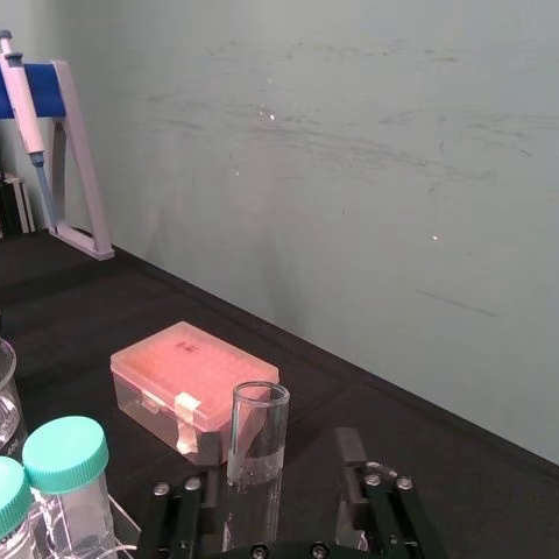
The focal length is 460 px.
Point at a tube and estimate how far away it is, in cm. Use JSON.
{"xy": [257, 444], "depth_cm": 14.0}
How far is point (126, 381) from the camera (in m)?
0.368
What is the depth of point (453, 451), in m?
0.365
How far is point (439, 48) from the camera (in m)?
0.580
